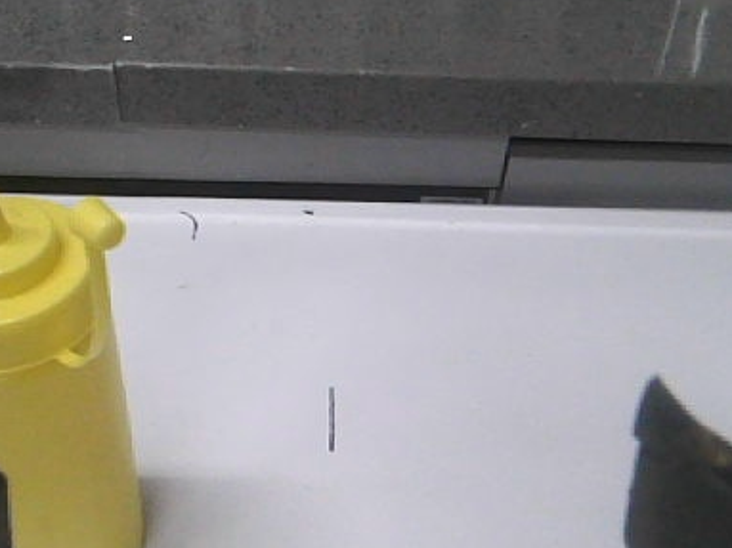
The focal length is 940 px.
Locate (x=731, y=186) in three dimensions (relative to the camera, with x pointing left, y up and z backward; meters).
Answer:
(-0.217, 0.053, -0.584)

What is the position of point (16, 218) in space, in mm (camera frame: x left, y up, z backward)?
(106, 17, -279)

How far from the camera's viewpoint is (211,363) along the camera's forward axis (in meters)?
0.47

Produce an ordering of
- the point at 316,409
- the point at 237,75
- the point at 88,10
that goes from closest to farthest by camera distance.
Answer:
1. the point at 316,409
2. the point at 237,75
3. the point at 88,10

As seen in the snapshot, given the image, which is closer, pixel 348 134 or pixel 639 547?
pixel 639 547

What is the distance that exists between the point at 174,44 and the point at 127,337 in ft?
0.54

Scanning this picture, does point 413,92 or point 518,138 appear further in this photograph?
point 518,138

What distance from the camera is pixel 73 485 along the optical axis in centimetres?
31.9

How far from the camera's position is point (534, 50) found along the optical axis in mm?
530

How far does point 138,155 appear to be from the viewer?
1.798 feet

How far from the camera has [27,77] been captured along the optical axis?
1.617ft

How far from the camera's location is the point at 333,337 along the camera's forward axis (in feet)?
1.60

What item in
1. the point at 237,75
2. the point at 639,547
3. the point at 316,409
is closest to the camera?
the point at 639,547

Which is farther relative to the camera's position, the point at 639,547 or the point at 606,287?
the point at 606,287

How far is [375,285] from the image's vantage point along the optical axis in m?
0.52

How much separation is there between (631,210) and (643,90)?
92mm

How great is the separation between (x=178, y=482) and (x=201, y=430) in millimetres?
29

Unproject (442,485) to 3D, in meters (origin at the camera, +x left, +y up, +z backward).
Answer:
(-0.034, -0.094, -0.428)

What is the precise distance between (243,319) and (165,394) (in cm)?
6.2

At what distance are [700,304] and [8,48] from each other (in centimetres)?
40.0

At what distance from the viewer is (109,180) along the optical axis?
1.843ft

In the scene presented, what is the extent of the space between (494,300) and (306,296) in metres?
0.10

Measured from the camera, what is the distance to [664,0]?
0.58 metres
